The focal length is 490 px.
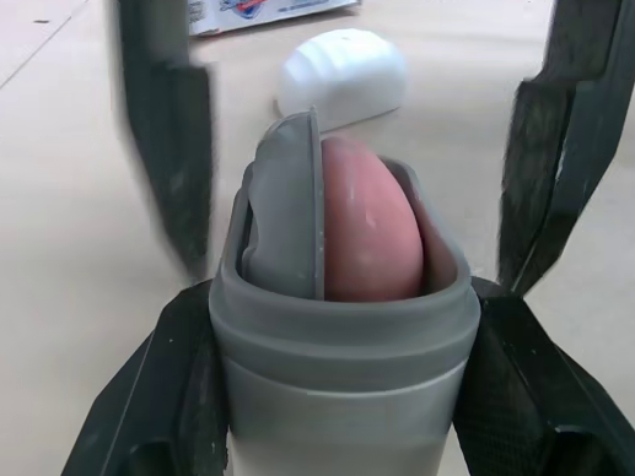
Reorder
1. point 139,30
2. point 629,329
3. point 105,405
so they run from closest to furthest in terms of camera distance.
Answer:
point 105,405 < point 139,30 < point 629,329

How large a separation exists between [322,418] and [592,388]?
36 millimetres

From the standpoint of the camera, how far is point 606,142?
93mm

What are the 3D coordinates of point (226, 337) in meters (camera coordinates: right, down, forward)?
(-0.013, 0.014, 0.069)

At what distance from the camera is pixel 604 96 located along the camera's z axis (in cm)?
9.0

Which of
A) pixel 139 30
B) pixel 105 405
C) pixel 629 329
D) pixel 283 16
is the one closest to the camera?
pixel 105 405

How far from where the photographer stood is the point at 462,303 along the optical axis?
6.8cm

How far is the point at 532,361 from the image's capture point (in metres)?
0.07

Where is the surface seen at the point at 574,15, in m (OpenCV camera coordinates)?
(0.050, -0.043, 0.095)

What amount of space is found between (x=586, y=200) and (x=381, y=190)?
0.158ft

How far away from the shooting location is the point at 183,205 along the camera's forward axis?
0.320 ft

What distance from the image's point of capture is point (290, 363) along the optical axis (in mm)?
64

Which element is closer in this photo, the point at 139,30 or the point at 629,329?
the point at 139,30

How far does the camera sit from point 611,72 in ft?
0.29

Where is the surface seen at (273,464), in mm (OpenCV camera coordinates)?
(-7, 37, 76)

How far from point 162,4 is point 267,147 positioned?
0.106 feet

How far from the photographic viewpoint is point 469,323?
0.232ft

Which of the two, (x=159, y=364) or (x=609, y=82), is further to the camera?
(x=609, y=82)

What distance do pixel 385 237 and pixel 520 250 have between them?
0.04 metres

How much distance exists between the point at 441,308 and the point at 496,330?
13 mm

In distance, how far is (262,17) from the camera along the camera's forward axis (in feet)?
0.96

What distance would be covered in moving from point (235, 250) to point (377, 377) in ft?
0.09
